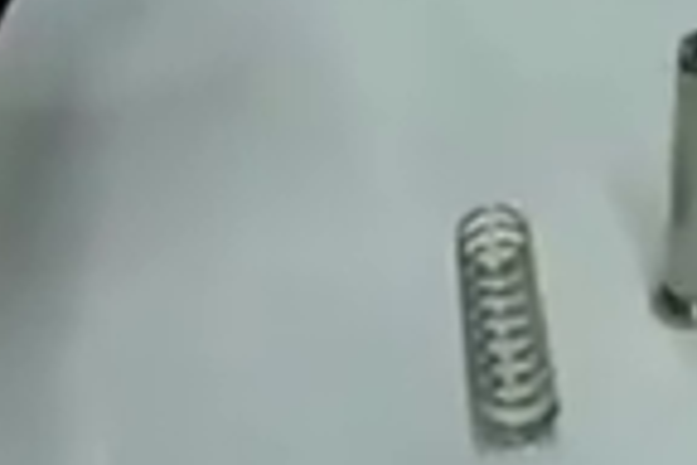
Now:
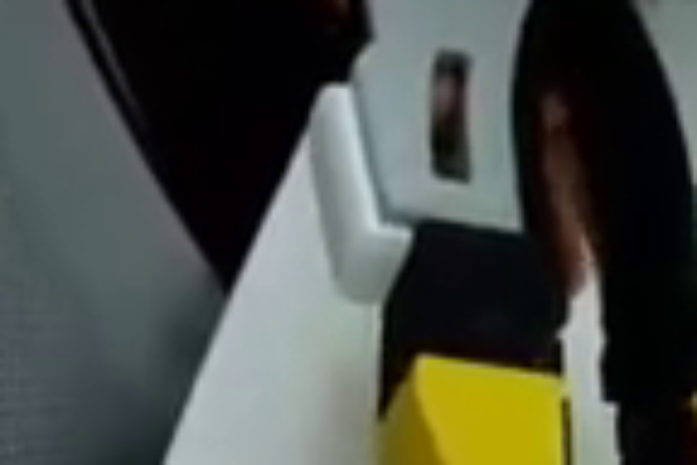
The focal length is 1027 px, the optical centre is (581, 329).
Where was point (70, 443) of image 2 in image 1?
out of view
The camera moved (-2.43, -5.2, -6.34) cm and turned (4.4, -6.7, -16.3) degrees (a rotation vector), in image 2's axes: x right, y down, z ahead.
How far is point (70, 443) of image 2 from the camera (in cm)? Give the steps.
Match in image 1: out of view, so can't triangulate
Depth by eye ~ 27.2 cm
